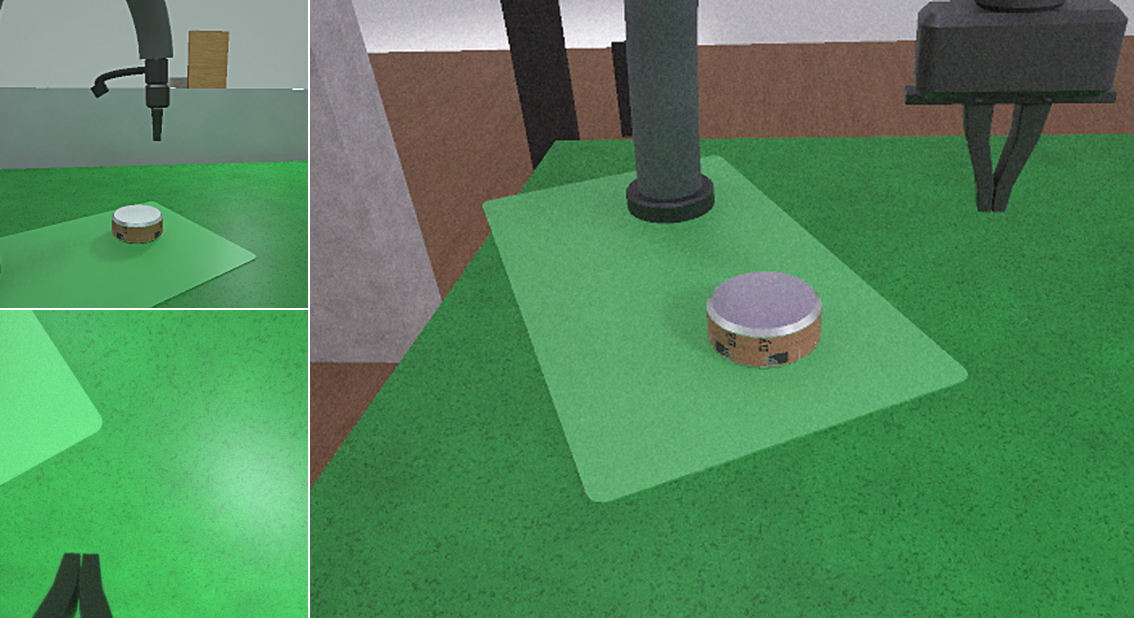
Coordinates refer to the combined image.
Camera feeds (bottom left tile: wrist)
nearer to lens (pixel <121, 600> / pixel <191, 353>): pixel <191, 353>
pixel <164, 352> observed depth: 21.6 centimeters
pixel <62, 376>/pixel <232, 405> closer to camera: pixel <62, 376>
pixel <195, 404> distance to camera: 24.1 centimeters
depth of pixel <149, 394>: 23.0 centimeters
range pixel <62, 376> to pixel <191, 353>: 9.7 centimeters
